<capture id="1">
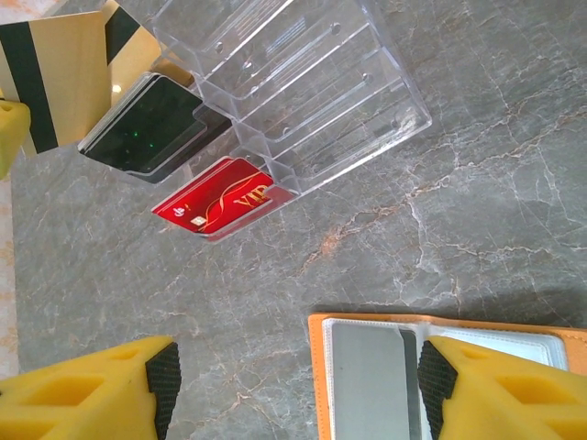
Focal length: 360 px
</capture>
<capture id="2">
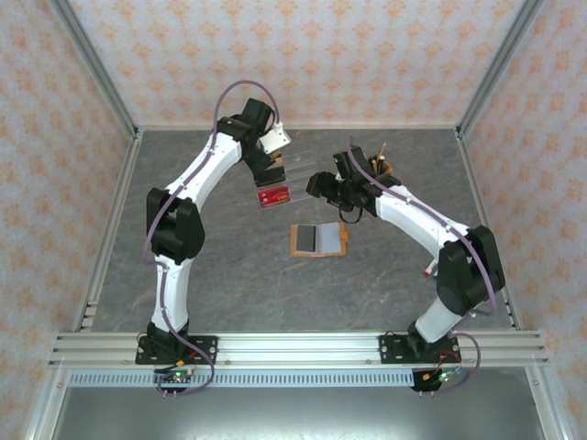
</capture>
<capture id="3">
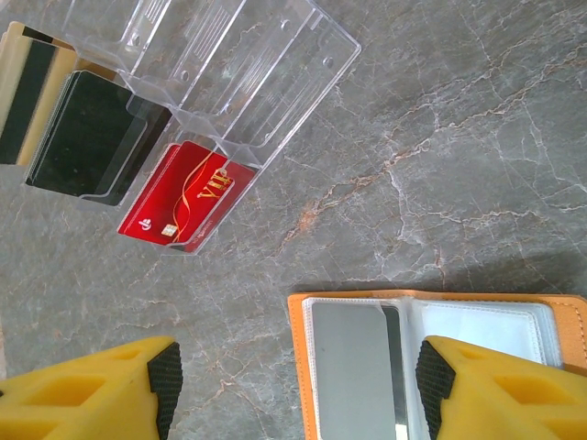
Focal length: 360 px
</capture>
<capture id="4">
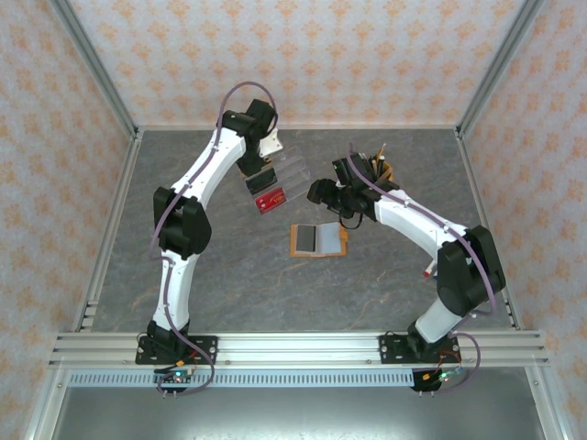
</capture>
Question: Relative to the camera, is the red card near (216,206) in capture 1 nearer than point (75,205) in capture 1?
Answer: Yes

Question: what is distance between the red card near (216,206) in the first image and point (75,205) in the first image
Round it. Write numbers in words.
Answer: Twenty-eight centimetres

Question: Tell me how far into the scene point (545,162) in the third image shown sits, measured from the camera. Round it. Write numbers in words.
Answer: Sixteen centimetres

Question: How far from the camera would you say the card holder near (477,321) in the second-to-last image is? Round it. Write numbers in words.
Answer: Seventeen centimetres

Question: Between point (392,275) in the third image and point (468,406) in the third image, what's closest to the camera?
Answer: Point (468,406) in the third image

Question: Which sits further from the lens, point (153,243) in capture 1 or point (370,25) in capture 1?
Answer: Point (153,243) in capture 1

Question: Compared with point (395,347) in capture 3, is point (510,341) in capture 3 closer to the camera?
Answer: Yes

